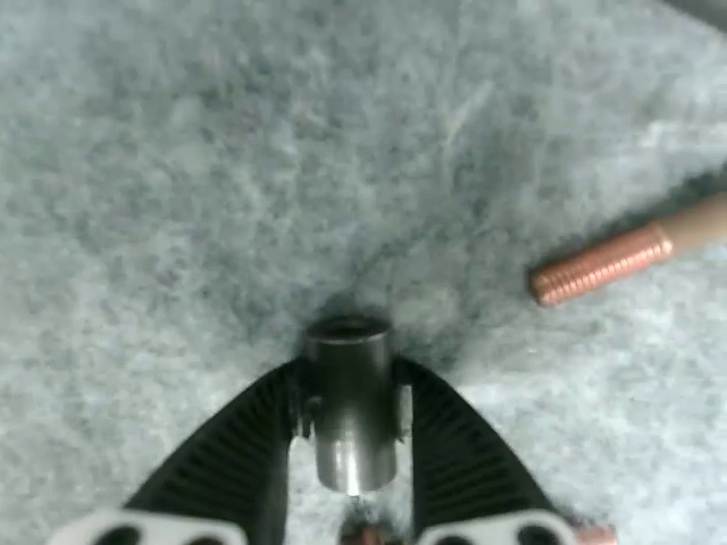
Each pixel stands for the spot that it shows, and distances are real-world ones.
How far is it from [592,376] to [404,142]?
0.072 m

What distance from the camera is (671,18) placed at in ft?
0.338

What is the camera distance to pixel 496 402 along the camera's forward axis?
125mm

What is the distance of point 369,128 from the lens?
4.11 inches

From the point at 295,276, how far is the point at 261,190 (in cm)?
2.0

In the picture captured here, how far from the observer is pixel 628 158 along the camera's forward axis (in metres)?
0.111

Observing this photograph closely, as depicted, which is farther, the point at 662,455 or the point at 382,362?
the point at 662,455

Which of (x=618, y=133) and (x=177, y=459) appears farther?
(x=618, y=133)

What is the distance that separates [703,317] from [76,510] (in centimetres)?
15.7

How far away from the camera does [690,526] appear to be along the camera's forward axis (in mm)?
140

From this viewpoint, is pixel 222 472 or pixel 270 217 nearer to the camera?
pixel 222 472

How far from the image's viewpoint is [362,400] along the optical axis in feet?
0.354

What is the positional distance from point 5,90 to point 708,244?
0.147m

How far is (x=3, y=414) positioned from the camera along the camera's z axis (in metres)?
0.114

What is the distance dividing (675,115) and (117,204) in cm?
11.8

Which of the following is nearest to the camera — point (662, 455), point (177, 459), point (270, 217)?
point (177, 459)

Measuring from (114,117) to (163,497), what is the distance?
0.229 ft

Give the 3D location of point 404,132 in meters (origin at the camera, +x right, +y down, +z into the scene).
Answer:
(0.006, -0.029, 0.105)

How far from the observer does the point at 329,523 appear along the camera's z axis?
133 mm

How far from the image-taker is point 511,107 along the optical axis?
0.348 ft

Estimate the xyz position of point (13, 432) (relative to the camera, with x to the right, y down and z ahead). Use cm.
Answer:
(-8.2, 3.6, 11.6)

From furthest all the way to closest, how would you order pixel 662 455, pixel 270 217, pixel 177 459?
pixel 662 455, pixel 270 217, pixel 177 459

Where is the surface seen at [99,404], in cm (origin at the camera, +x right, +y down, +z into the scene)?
(-6.3, 3.0, 11.7)
